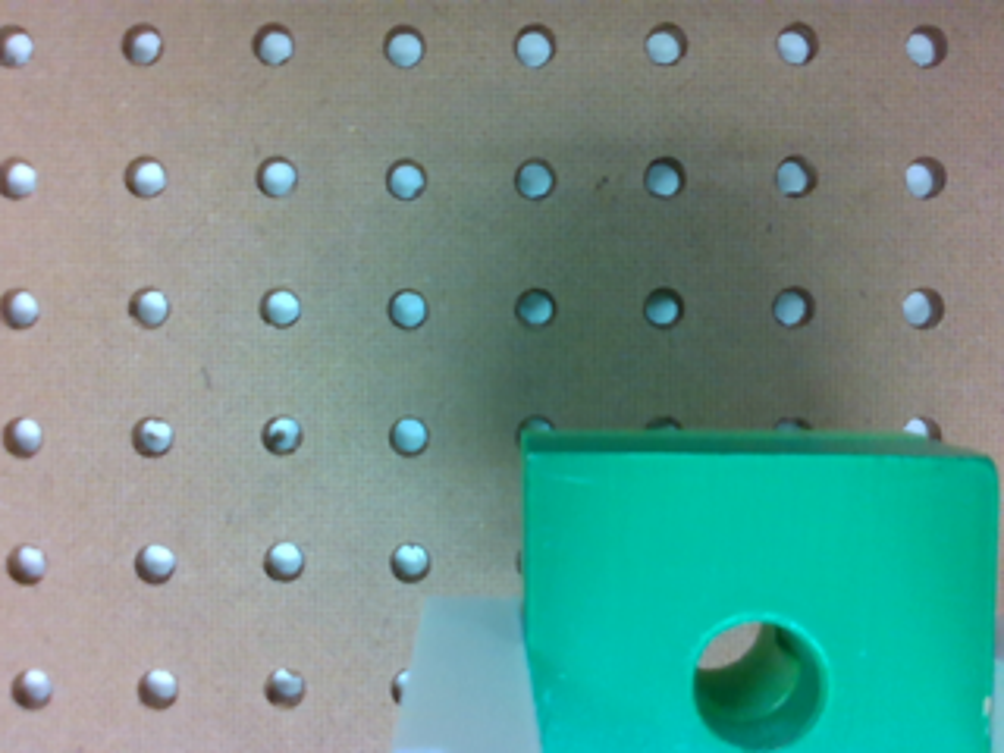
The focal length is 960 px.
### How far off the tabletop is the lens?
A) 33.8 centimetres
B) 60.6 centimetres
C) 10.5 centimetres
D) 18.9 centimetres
D

